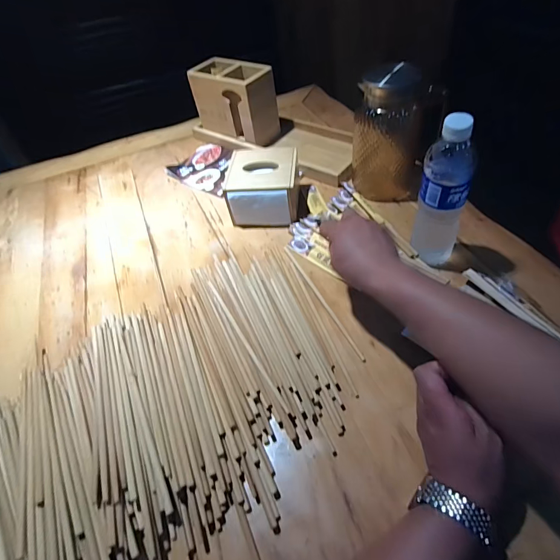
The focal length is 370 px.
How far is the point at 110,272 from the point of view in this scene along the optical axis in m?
0.635

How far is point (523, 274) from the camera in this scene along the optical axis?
525 millimetres

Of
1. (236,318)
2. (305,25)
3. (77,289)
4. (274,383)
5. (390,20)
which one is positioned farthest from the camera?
(305,25)

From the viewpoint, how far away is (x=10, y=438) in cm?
43.8

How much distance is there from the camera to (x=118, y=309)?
1.898 feet

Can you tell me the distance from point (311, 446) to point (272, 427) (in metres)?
0.048

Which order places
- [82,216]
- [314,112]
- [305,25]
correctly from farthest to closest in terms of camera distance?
[305,25]
[314,112]
[82,216]

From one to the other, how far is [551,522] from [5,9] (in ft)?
5.487

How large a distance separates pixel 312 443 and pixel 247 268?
276mm

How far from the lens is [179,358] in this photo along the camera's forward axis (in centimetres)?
48.6

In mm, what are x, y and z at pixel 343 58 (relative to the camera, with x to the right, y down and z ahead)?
(251, -879, 1389)

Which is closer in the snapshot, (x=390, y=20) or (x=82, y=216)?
(x=82, y=216)

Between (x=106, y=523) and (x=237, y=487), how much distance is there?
0.123m

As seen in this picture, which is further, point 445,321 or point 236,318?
point 236,318

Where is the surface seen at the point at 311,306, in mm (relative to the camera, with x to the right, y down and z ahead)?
(46, 37, 531)

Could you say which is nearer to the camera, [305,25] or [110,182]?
[110,182]

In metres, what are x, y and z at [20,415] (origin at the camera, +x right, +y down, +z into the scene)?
(-0.306, 0.158, 0.456)

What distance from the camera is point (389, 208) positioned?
0.658 metres

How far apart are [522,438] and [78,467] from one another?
1.389ft

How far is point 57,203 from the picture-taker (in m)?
0.789

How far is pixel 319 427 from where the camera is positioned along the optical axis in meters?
0.426

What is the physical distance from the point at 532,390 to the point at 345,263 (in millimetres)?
223

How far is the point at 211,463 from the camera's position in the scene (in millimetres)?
399
